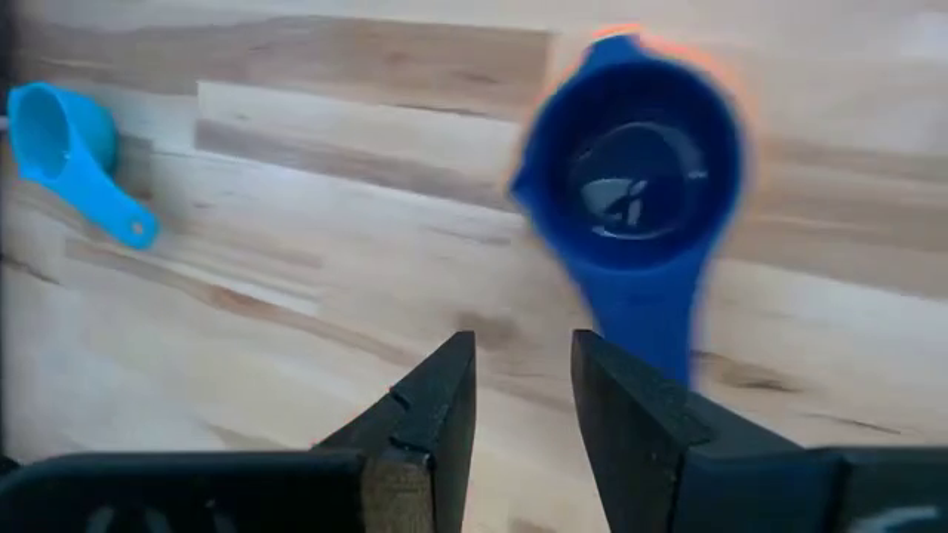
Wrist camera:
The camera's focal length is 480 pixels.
how far forward along the approach axis is the dark blue measuring cup @ column 637, row 163 relative to the finger tips -> Roughly 4.5 inches
Give the horizontal offset in the image from the fingertips to the dark blue measuring cup @ column 637, row 163. -> 2.2 inches to the right
